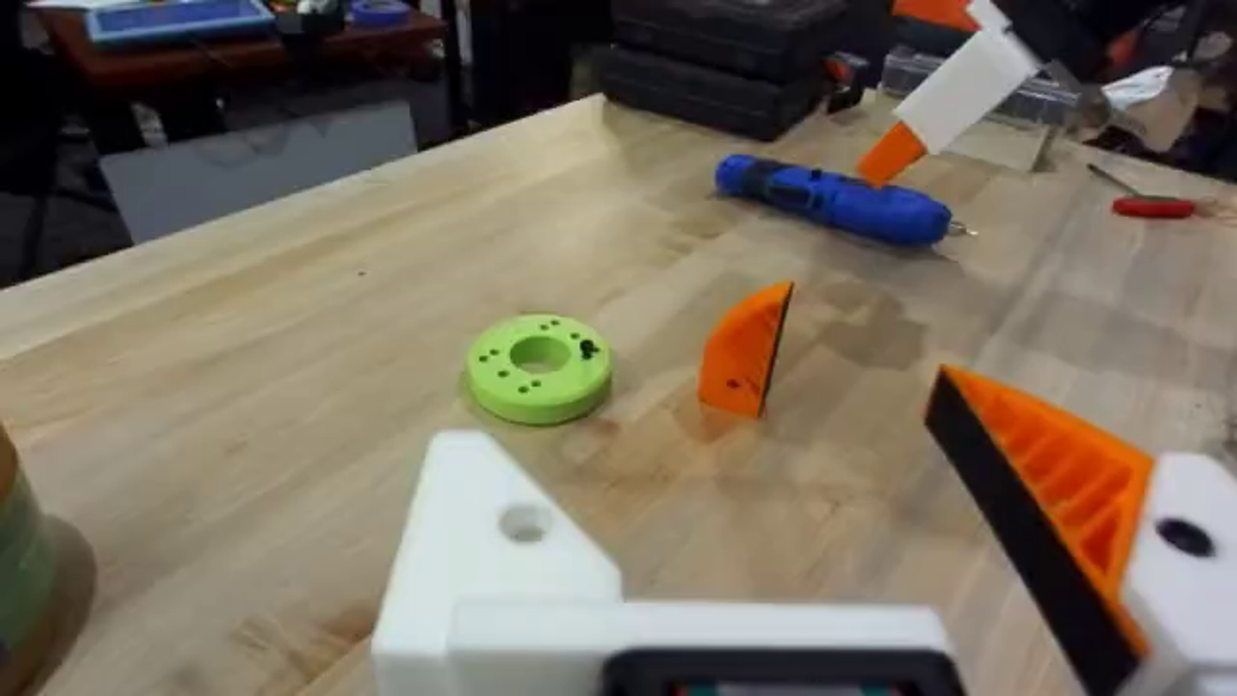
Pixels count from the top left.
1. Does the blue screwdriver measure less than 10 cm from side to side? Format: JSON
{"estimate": true}
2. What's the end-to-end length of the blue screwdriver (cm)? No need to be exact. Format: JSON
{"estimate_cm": 21}
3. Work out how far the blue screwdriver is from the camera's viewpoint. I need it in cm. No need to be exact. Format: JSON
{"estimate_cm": 61}
